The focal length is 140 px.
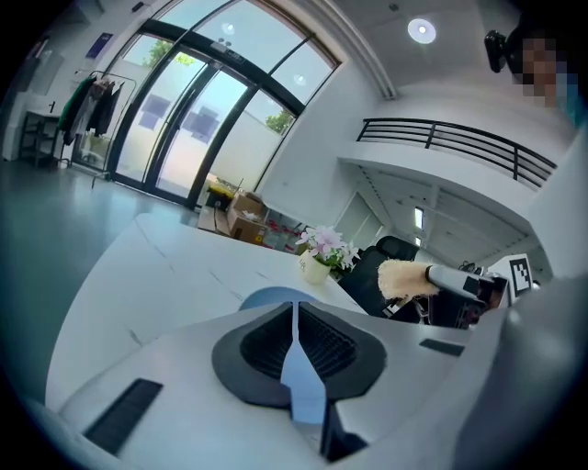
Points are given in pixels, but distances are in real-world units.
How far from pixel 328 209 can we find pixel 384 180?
1.602 metres

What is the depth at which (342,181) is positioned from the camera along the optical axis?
122.75 inches

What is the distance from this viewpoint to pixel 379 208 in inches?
171.21

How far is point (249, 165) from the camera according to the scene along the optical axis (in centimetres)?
228.2

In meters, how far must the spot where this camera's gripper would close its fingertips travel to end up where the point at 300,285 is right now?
0.318

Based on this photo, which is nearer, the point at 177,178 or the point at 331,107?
the point at 177,178

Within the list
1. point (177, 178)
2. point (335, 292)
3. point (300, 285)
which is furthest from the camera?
point (177, 178)

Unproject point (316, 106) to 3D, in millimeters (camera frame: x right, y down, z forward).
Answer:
(418, -2386, 2042)

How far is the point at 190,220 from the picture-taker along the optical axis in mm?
1756

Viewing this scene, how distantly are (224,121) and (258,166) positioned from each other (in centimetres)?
96.8

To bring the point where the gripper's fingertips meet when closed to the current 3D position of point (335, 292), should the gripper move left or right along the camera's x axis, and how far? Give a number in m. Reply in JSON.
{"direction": "right", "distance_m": 0.150}

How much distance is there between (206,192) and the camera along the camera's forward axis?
189.0 cm

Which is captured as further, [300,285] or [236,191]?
[236,191]

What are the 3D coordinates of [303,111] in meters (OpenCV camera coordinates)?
(0.181, -2.339, 2.132)

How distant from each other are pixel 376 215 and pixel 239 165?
4.676 m

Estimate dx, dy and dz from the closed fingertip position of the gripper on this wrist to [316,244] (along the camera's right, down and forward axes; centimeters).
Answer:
(6.1, -2.0, 31.2)

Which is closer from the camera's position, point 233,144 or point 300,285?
point 300,285

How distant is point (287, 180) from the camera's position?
2.471m

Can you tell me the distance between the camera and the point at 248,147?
6.976ft

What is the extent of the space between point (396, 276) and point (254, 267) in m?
0.326

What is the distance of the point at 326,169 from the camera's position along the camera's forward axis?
2755mm

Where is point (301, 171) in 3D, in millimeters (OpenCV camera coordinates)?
(146, -1205, 2520)

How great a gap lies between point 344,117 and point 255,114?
183.2cm

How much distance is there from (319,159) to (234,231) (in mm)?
2140

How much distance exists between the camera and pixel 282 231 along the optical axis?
2263 mm

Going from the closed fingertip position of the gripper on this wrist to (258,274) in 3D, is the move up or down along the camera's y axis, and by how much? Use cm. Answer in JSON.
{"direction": "down", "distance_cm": 5.3}

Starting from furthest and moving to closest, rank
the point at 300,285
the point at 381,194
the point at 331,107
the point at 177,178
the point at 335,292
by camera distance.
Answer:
the point at 381,194, the point at 331,107, the point at 177,178, the point at 335,292, the point at 300,285
